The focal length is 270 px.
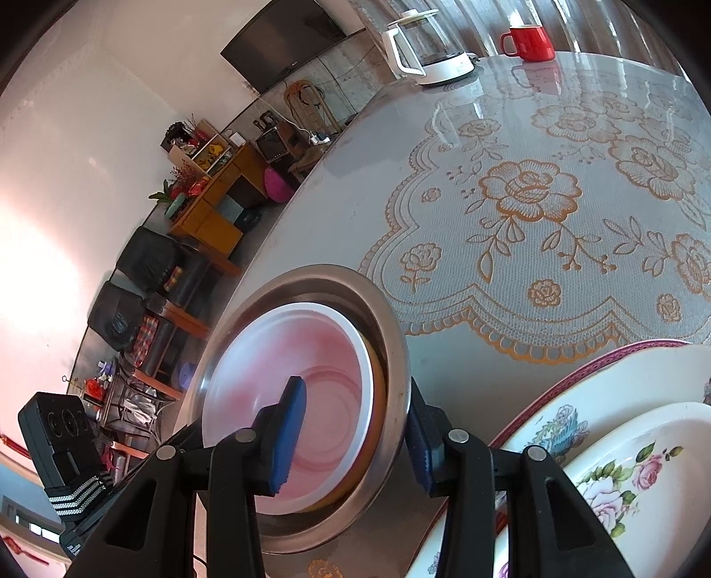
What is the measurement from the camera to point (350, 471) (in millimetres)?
94

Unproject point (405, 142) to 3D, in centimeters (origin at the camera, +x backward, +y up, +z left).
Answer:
(-31.2, 22.7, -7.6)

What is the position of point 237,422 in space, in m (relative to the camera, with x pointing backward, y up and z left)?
(-0.151, -0.070, 0.070)

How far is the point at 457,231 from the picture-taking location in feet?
0.632

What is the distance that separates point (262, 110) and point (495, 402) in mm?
2728

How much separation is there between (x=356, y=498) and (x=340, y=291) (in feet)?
0.346

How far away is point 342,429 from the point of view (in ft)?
0.500

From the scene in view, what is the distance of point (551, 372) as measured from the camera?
4.39 inches

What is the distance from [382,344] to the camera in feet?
0.389

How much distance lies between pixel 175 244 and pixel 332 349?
2723 millimetres

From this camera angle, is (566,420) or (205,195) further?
(205,195)

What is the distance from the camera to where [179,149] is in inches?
80.81

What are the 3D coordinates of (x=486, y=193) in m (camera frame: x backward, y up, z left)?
(-0.194, 0.099, -0.116)

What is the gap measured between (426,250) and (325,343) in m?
0.107

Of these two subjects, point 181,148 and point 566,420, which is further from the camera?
point 181,148

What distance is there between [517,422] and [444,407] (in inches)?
2.13

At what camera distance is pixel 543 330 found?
0.124m

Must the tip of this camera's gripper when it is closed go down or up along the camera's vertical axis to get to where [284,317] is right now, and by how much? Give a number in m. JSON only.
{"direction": "up", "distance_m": 0.033}

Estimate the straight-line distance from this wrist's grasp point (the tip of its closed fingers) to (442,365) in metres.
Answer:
0.058

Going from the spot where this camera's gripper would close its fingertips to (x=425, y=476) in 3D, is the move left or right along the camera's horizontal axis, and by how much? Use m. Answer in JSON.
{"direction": "right", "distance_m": 0.021}

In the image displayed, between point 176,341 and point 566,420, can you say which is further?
point 176,341

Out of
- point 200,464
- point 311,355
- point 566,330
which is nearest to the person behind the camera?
point 200,464

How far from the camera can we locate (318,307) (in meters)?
0.146

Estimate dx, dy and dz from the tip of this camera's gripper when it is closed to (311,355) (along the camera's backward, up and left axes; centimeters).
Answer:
(-3.7, 0.9, 2.5)

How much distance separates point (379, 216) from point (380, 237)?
0.032 m

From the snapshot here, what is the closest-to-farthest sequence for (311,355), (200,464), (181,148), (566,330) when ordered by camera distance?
(200,464) < (566,330) < (311,355) < (181,148)

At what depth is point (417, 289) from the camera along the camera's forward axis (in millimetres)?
188
